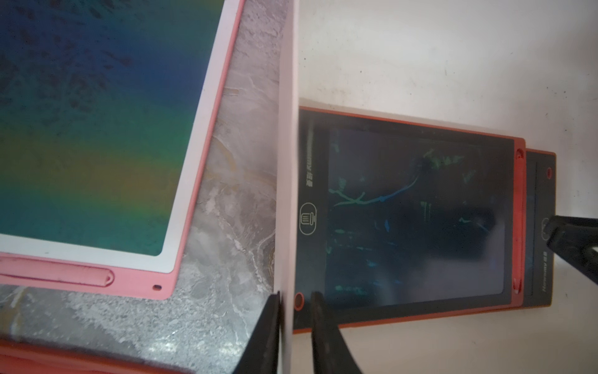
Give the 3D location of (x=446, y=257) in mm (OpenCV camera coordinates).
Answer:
(124, 57, 172)

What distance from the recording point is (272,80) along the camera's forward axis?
151mm

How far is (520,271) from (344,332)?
0.579 ft

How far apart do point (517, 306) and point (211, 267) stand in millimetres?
268

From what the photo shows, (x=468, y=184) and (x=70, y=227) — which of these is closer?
(x=70, y=227)

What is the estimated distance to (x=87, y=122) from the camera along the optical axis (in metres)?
0.120

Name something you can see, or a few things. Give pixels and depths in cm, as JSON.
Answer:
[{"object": "pink-framed tablet", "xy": [97, 129], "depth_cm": 12.2}]

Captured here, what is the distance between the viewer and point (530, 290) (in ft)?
0.641

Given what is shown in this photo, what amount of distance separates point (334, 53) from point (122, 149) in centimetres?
15.4

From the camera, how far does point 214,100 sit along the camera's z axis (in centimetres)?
13.8

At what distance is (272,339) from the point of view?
7.0 centimetres

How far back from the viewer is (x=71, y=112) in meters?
0.119

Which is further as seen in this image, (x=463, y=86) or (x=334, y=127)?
(x=463, y=86)

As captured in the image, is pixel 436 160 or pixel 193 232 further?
pixel 436 160

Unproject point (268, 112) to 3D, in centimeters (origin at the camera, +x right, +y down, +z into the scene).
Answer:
(-2.0, -4.8, 15.0)

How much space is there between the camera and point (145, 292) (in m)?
0.127

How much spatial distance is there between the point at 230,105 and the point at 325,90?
0.229ft

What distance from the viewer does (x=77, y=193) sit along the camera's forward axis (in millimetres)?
119
